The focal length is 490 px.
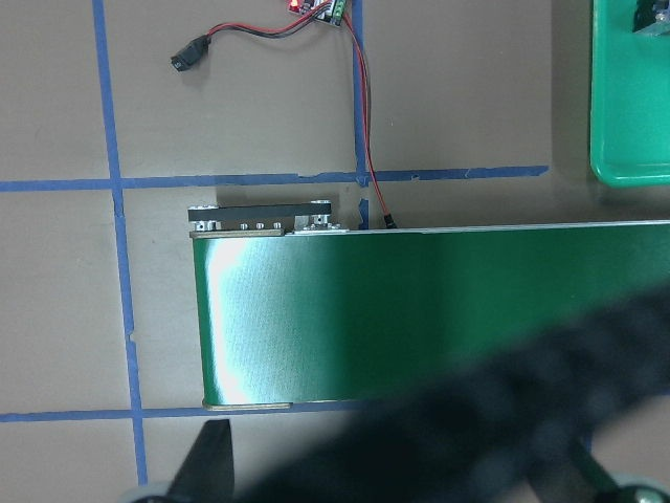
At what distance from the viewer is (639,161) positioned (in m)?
0.48

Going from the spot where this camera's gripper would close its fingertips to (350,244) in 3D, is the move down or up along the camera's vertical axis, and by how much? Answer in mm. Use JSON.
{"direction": "up", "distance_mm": 65}

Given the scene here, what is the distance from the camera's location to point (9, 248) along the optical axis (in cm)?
47.9

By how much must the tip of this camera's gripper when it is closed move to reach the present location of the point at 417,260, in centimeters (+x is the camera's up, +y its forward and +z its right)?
(5.1, 26.1, 5.6)

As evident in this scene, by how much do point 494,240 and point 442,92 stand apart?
15.7 centimetres

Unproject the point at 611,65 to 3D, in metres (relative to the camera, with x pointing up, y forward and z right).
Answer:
(0.182, 0.470, 0.266)

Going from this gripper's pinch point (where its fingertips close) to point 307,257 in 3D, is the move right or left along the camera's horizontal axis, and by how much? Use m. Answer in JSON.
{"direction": "left", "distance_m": 0.039}

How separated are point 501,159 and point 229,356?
321 millimetres

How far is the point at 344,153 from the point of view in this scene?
1.560ft

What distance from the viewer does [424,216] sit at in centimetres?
48.7

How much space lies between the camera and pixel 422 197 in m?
0.48

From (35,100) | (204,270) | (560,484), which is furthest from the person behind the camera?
(35,100)

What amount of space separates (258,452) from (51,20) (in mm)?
471

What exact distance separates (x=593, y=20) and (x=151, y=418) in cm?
58.9

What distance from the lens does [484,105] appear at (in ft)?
1.55

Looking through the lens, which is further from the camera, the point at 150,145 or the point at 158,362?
the point at 158,362

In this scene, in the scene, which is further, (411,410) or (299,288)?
(299,288)

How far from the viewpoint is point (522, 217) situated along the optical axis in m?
0.49

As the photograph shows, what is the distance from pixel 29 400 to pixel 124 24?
1.278 feet

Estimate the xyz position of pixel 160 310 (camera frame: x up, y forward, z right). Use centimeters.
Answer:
(-5.8, 49.3, -18.0)

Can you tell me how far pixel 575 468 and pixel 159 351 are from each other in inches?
17.91

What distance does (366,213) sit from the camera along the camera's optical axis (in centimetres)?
48.4

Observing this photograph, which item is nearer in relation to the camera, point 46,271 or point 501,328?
point 501,328

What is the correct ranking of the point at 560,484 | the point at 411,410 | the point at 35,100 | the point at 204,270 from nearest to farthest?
the point at 560,484
the point at 411,410
the point at 204,270
the point at 35,100

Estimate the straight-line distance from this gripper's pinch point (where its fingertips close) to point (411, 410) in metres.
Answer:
0.06

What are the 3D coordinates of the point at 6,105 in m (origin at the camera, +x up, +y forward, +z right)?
(0.141, 0.460, -0.315)

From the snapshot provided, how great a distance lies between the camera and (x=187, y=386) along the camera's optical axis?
505 millimetres
